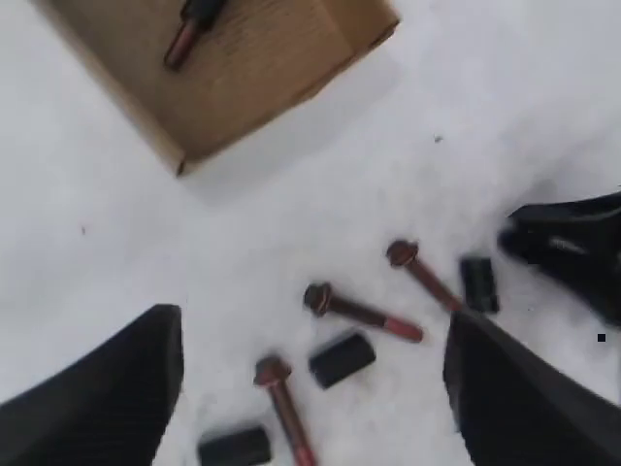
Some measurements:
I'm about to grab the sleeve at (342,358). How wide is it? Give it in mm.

19 millimeters

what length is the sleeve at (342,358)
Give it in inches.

1.4 inches

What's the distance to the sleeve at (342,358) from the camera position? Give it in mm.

248 millimeters

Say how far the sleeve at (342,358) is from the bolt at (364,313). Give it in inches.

1.1 inches

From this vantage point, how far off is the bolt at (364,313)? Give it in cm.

26.2 centimeters

